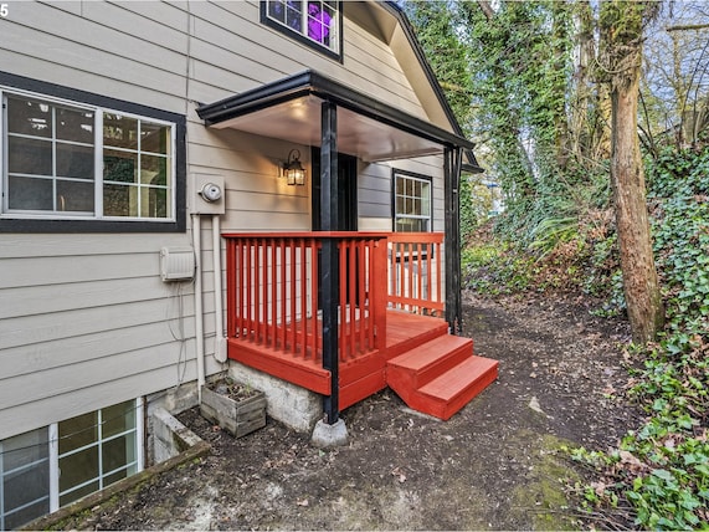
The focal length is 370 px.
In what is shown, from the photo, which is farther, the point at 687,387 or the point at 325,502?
the point at 687,387

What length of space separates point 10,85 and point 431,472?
381cm

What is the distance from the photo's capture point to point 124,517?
6.86ft

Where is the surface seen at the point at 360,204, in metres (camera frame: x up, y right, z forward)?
(0.90, 0.09, 5.42)

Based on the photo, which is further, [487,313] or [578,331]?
[487,313]

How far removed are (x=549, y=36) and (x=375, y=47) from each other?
4953 mm

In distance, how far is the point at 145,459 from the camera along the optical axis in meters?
3.20

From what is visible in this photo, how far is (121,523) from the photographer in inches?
80.7

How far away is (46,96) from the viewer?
8.43 feet

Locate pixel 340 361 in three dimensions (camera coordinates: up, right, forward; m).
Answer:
(-0.77, -0.11, 3.01)

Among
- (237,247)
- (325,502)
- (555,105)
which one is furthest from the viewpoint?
(555,105)

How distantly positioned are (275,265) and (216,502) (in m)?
1.67

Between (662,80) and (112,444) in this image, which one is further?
(662,80)

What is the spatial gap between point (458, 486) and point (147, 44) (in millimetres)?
4123

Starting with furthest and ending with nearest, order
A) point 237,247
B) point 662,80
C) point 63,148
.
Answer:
point 662,80
point 237,247
point 63,148

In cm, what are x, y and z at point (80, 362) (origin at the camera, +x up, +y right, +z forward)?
(-73, -207, 275)

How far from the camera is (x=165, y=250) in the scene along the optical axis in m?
3.13

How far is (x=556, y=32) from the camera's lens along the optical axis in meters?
7.59

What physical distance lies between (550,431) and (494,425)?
1.36 ft

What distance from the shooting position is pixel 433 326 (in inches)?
165

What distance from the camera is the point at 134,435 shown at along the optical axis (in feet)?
10.3

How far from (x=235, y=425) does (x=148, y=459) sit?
987mm

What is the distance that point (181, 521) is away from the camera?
6.81 ft
